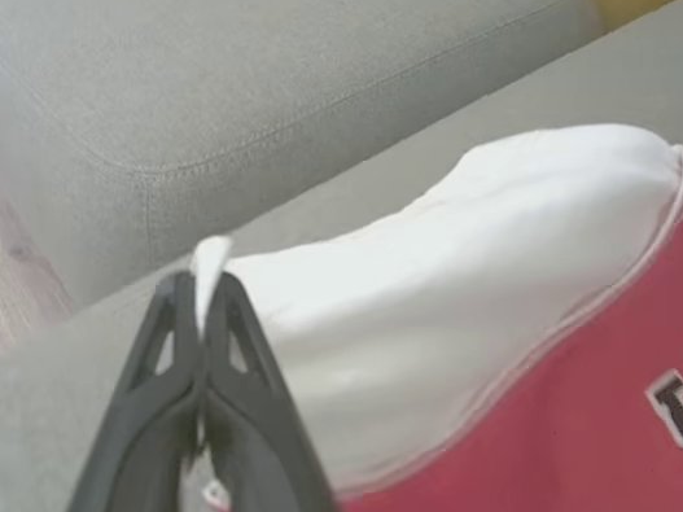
Looking at this photo, what's the depth of pixel x=156, y=186 (inches)? Answer in JSON.
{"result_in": 17.6}
between pixel x=178, y=14 and pixel x=70, y=132 which is further from camera
Answer in JSON.
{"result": "pixel x=178, y=14"}
Now determine: pixel x=118, y=13 or pixel x=83, y=401, which is farther from the camera? Answer in JSON.
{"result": "pixel x=118, y=13"}
Give an estimate of the distance between pixel x=118, y=13 and pixel x=83, y=401. (Unit: inches) Answer in JSON.
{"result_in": 18.2}
Camera-to-pixel x=157, y=9 range (inches)? Answer in JSON.
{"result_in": 22.8}
What's the distance from my viewpoint to pixel x=55, y=91 (inches)? Answer in JSON.
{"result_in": 20.6}
Pixel x=157, y=9 to pixel x=55, y=91, how far (inches)? Answer in JSON.
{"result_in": 5.2}
